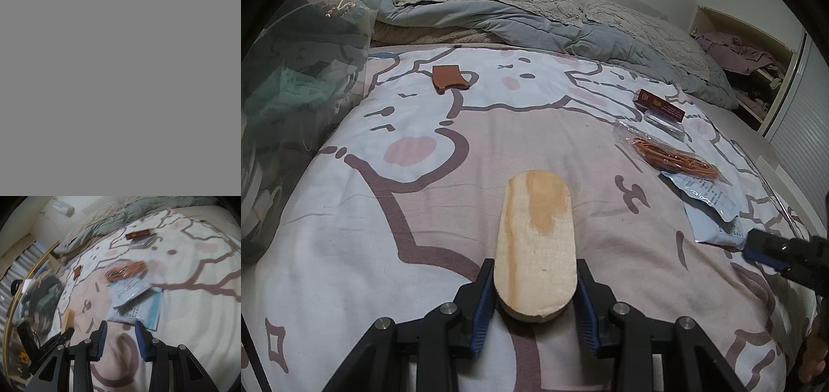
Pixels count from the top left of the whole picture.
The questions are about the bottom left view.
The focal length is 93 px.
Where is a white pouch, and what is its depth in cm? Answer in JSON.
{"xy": [128, 287], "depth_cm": 16.5}
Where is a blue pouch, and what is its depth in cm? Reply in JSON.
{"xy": [141, 312], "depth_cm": 13.2}
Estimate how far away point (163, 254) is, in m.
0.173
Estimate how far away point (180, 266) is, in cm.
13.3
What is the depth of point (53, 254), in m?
0.937
